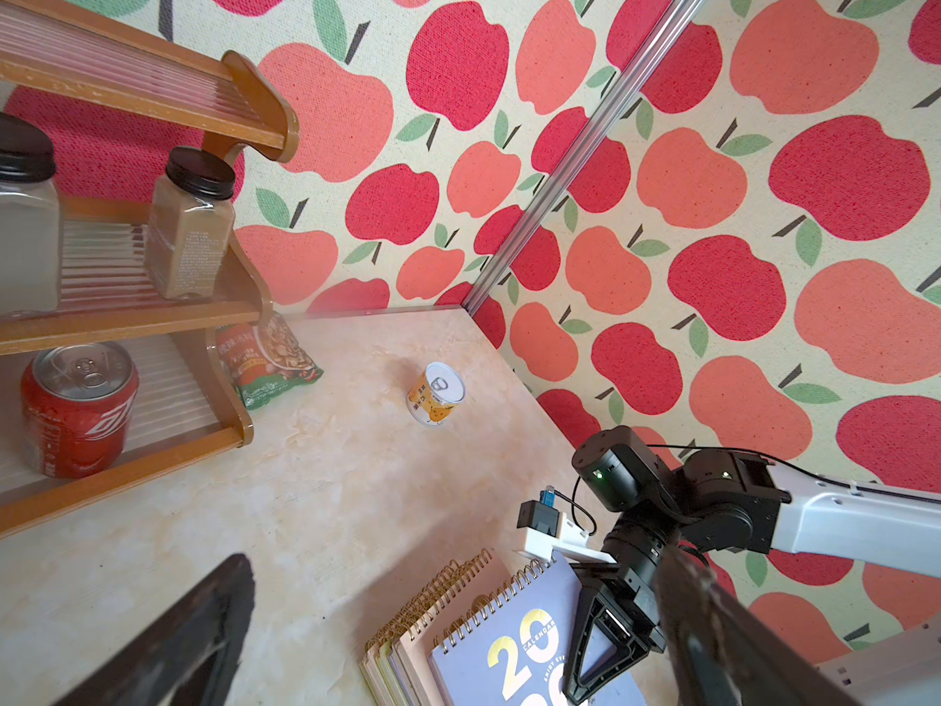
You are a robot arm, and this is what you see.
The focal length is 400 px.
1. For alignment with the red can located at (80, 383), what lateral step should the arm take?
10.1 inches to the left
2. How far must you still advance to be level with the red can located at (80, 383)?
6.9 inches
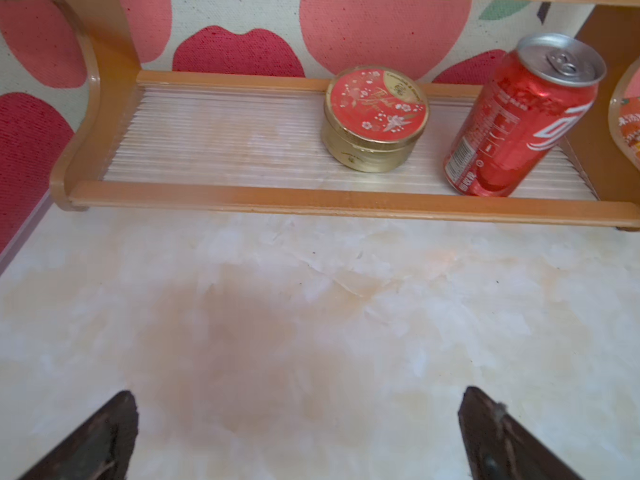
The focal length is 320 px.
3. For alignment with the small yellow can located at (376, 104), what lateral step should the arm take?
3.1 inches to the right
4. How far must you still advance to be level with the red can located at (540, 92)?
6.1 inches
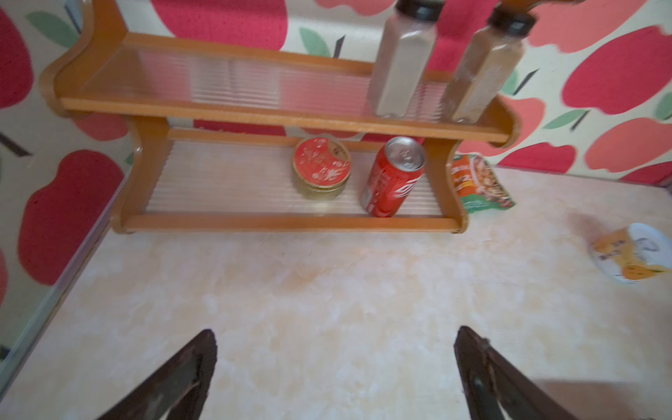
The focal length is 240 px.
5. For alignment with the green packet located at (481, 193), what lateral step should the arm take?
10.5 inches to the right
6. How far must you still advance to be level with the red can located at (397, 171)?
8.4 inches
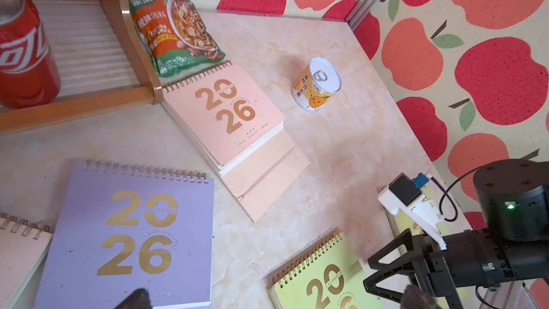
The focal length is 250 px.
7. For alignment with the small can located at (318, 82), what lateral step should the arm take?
3.3 inches to the right
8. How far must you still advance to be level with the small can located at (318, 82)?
15.2 inches
